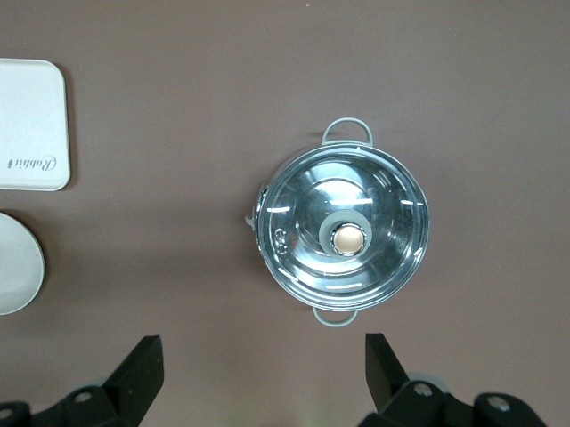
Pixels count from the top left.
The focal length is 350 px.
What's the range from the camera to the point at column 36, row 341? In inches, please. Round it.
The camera is 26 inches from the point at column 36, row 341.

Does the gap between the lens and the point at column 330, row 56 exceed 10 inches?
yes

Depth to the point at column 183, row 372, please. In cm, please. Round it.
66 centimetres, roughly.

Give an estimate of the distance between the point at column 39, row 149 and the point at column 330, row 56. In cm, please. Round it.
My estimate is 53 centimetres.

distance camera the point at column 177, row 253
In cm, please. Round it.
That's 63 centimetres.

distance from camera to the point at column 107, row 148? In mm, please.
599 millimetres or so.

